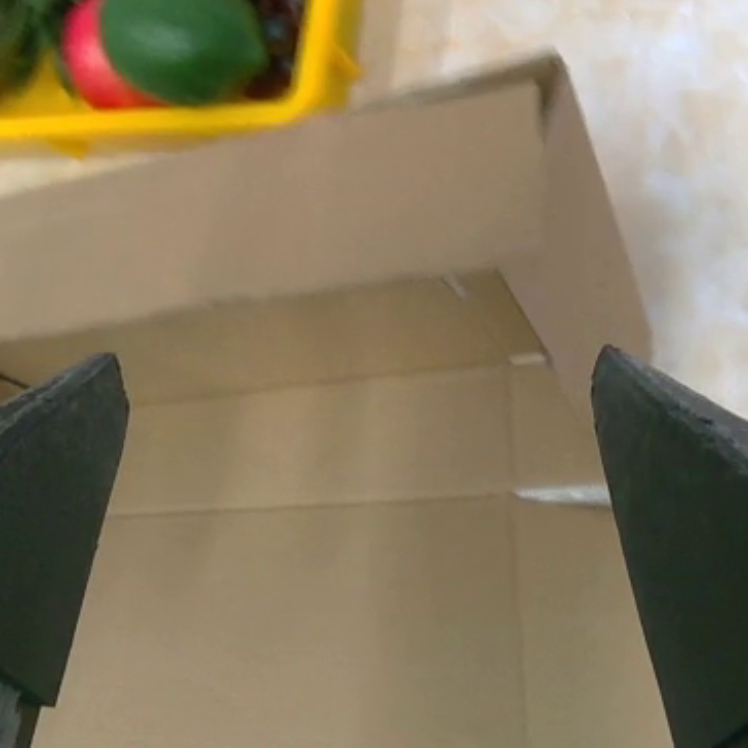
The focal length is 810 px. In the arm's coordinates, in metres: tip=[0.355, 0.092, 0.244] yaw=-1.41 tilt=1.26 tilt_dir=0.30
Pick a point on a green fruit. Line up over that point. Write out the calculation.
Green fruit: at (182, 36)
Spot straight below the gripper: (574, 476)
Offset right in the picture ≈ -0.139 m
Offset up in the picture ≈ 0.187 m
Picture right, in the arm's axes = (cos(yaw), sin(yaw)) = (cos(-1.41), sin(-1.41)) = (0.160, -0.987)
Picture up, in the arm's axes = (-sin(yaw), cos(yaw)) = (0.987, 0.160)
Move = offset right × picture right + offset up × picture up = -0.139 × (0.160, -0.987) + 0.187 × (0.987, 0.160) = (0.162, 0.167) m
Target = tip + move = (0.355, 0.092) + (0.162, 0.167) = (0.517, 0.259) m
Length of the move = √(0.162² + 0.167²) = 0.233 m
Lined up to begin with (within 0.02 m)? 0.233 ≥ 0.02, so no
